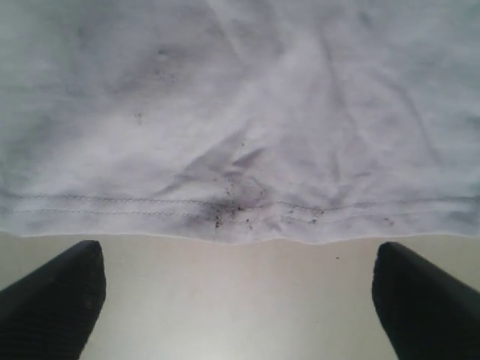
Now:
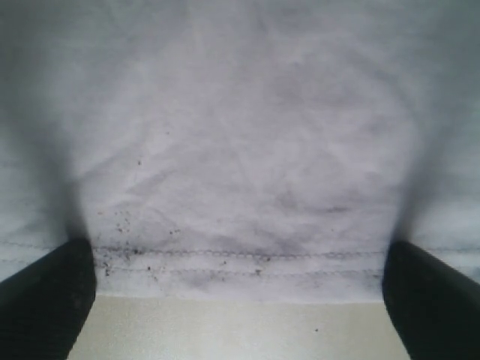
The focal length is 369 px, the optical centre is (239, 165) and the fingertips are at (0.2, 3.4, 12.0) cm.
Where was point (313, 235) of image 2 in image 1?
[348, 192]
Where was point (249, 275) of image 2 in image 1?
[307, 222]
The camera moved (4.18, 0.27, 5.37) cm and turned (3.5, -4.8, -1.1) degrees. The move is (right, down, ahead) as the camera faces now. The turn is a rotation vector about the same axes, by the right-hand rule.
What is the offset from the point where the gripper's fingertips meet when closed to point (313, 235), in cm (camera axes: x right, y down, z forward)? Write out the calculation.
Match in image 1: (348, 192)
Lens distortion: small
Without the rotation = (348, 192) rotated by (-3.5, 4.8, 1.1) degrees = (383, 218)
Shift in x = 383 − 313 = 70 px
Pixels from centre = 383 − 239 = 144 px
Depth = (focal length × move right − pixels from centre × move ahead) / shift = (369 × 4.18 − 144 × 5.37) / 70 = (1542.42 − 773.28) / 70 = 769.14 / 70 = 11.0 cm
Right of the camera = (x − centre x) × depth / focal length = (313 − 239) × 11.0 / 369 = 2.2 cm
Down from the camera = (y − centre y) × depth / focal length = (235 − 165) × 11.0 / 369 = 2.1 cm
Offset = (right, down, depth) − fingertips = (2.2, 2.1, 11.0) − (0.2, 3.4, 12.0) = (2.0, -1.3, -1.0) cm
Would the fingertips close on that exact spot? maybe
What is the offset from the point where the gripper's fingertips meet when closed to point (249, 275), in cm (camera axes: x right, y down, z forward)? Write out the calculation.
Match in image 1: (307, 222)
Lens distortion: small
Without the rotation = (307, 222) rotated by (-3.5, 4.8, 1.1) degrees = (339, 248)
Shift in x = 339 − 249 = 90 px
Pixels from centre = 339 − 239 = 100 px
Depth = (focal length × move right − pixels from centre × move ahead) / shift = (369 × 4.18 − 100 × 5.37) / 90 = (1542.42 − 537) / 90 = 1005.42 / 90 = 11.2 cm
Right of the camera = (x − centre x) × depth / focal length = (249 − 239) × 11.2 / 369 = 0.3 cm
Down from the camera = (y − centre y) × depth / focal length = (275 − 165) × 11.2 / 369 = 3.3 cm
Offset = (right, down, depth) − fingertips = (0.3, 3.3, 11.2) − (0.2, 3.4, 12.0) = (0.1, -0.1, -0.8) cm
Would the fingertips close on that exact spot? yes
